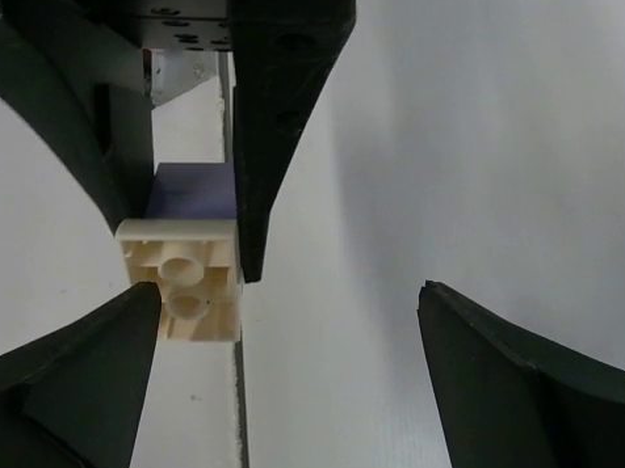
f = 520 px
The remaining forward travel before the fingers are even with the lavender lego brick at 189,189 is 0.045 m.
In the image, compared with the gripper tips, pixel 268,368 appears lower.
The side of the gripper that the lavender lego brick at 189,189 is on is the left.
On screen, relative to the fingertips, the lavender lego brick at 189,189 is higher.
